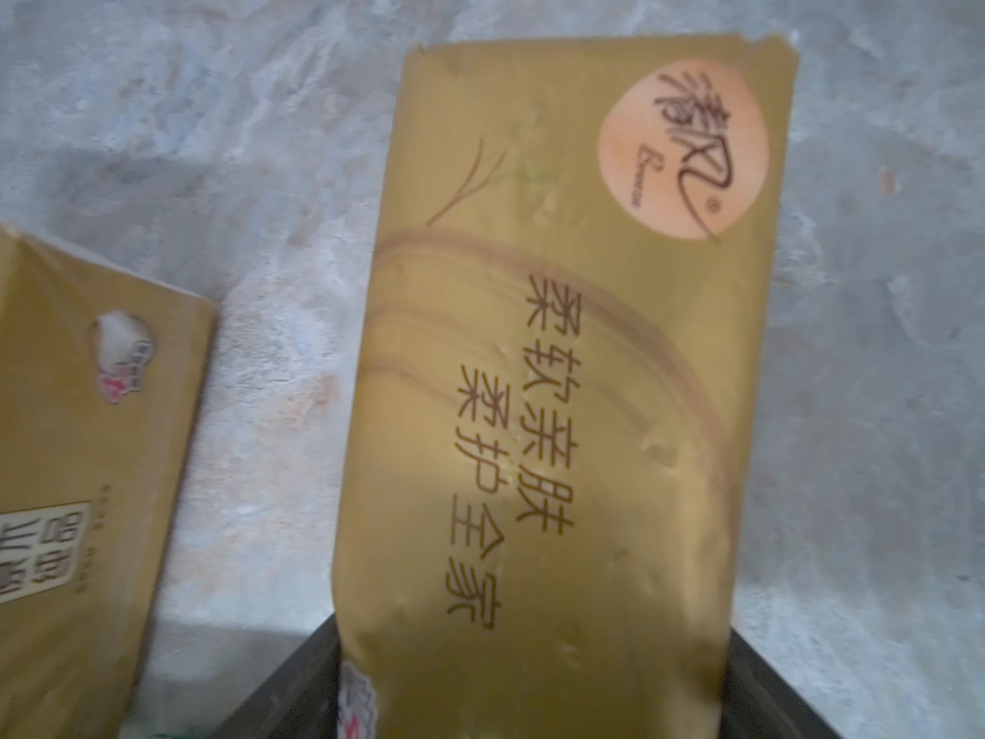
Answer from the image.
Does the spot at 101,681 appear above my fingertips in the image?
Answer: no
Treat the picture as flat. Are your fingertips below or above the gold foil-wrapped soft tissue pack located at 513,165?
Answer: below
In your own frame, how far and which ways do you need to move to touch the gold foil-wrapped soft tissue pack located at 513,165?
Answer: 0.2 centimetres left / 8.8 centimetres up / 1.8 centimetres forward
